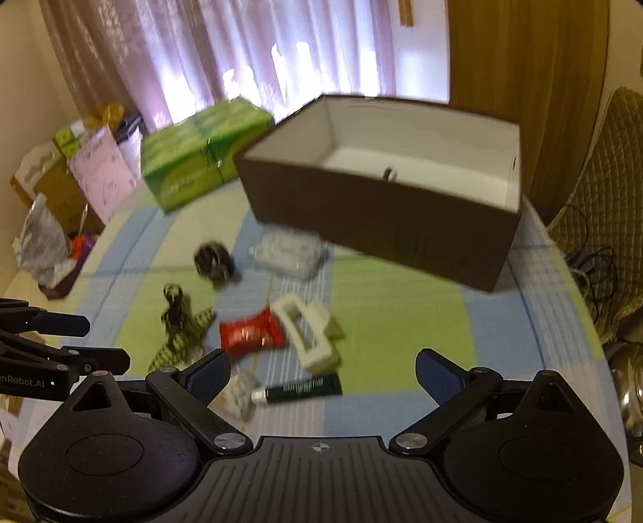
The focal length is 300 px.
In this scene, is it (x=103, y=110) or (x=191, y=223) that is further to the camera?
(x=103, y=110)

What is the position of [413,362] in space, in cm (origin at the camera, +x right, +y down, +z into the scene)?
(8.8, 9.6, 27.6)

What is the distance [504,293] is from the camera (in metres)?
0.307

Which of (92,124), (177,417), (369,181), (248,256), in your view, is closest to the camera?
(177,417)

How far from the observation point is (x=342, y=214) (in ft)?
1.136

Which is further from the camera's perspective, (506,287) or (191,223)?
(191,223)

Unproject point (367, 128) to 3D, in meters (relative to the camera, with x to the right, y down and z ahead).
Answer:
(0.081, -0.235, 0.511)

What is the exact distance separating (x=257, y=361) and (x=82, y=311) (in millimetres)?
343

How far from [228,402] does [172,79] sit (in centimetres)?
161.3

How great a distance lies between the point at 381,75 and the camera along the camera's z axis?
129.9cm

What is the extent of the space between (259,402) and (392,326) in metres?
0.153

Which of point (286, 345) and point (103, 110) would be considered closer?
point (286, 345)

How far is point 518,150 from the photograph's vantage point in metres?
0.314

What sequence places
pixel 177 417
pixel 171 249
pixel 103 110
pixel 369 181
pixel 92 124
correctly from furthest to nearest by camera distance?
pixel 103 110
pixel 92 124
pixel 171 249
pixel 369 181
pixel 177 417

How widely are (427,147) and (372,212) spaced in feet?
0.806

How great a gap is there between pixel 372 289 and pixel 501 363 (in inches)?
6.43

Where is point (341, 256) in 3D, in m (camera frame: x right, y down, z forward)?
(0.024, -0.006, 0.386)

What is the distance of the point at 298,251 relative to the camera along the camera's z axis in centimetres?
37.2

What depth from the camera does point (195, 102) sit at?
134.3 cm

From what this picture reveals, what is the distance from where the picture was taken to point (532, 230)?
363 mm

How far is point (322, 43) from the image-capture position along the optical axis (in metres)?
1.204

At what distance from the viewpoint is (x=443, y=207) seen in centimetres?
26.5

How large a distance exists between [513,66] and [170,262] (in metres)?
0.844
